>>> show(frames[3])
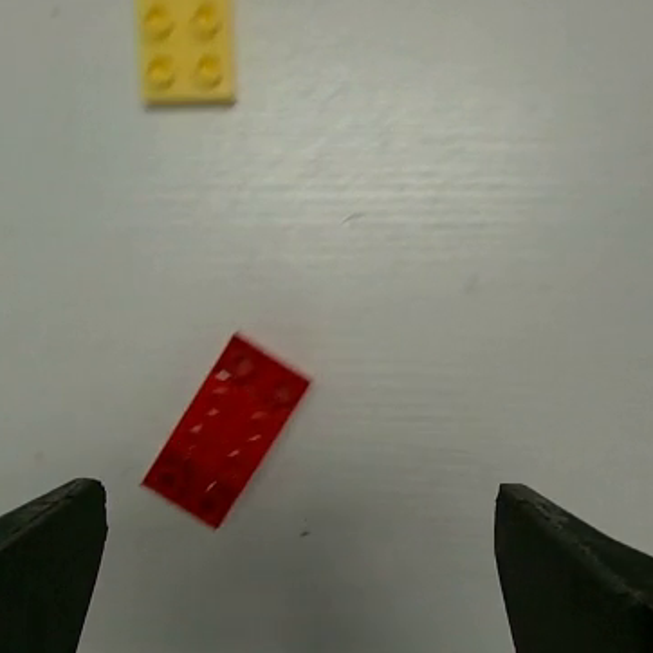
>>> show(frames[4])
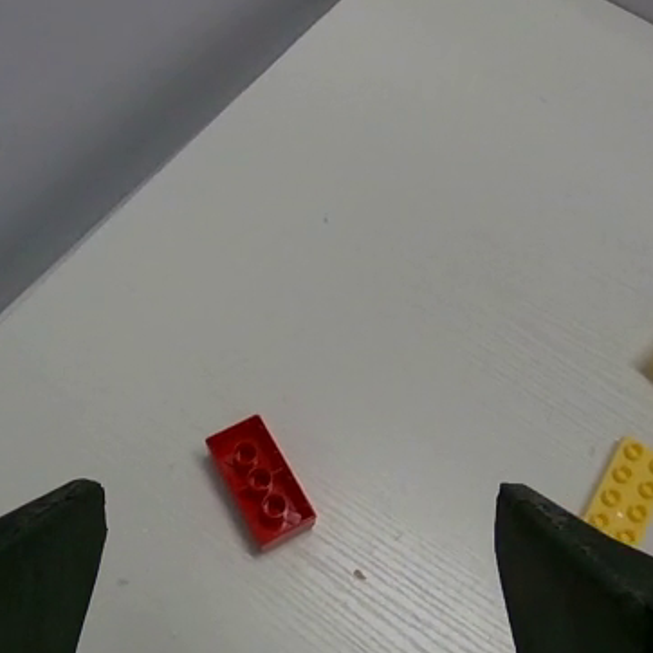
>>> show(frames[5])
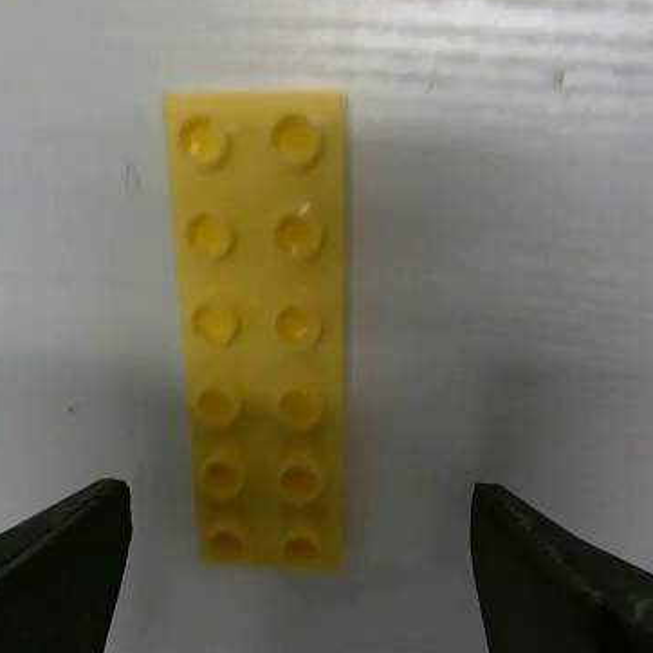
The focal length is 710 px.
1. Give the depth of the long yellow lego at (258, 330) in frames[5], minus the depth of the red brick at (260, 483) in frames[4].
-23.2 cm
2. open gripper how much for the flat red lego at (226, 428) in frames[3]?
about 3.1 cm
